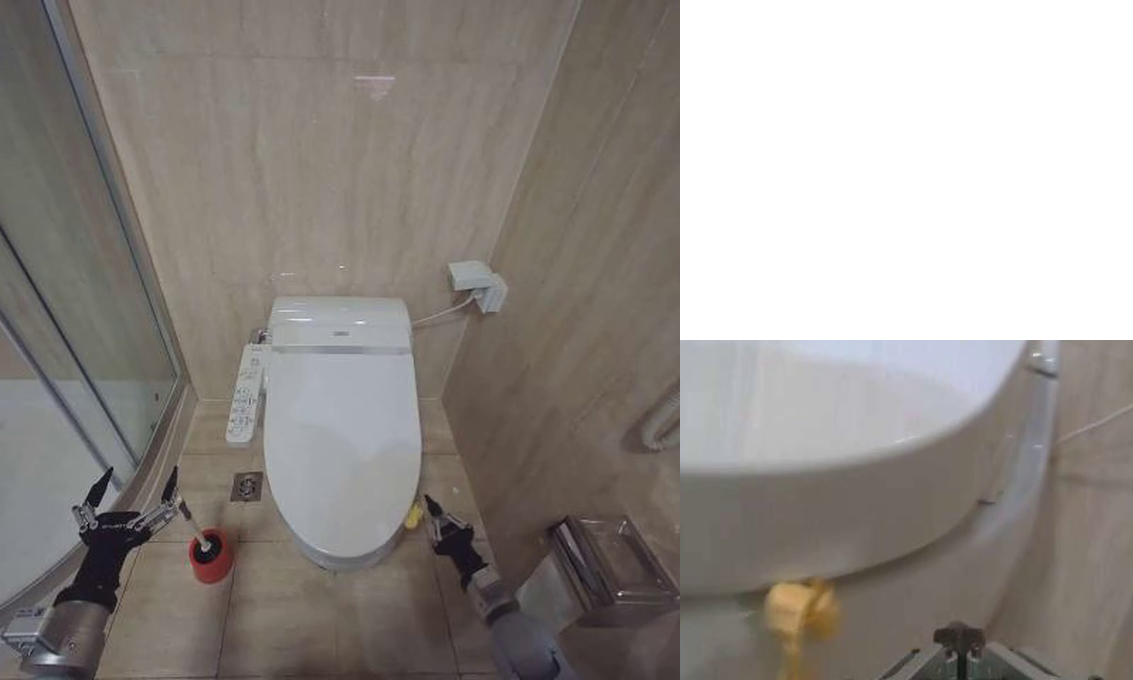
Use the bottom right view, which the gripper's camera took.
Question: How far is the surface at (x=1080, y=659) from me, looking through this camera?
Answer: roughly 65 centimetres

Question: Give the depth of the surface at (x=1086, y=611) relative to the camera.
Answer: roughly 64 centimetres

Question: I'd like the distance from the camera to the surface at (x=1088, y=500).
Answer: roughly 64 centimetres

